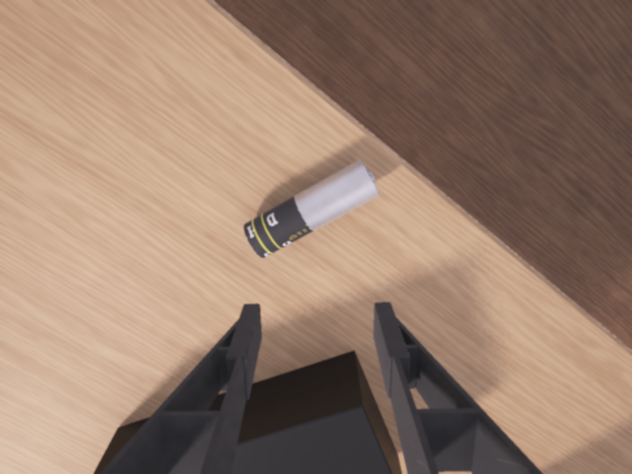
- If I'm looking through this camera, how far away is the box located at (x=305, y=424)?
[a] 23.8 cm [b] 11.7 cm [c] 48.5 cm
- a
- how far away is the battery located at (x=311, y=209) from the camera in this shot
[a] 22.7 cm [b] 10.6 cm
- a
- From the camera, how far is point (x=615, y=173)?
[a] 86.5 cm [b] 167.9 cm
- a
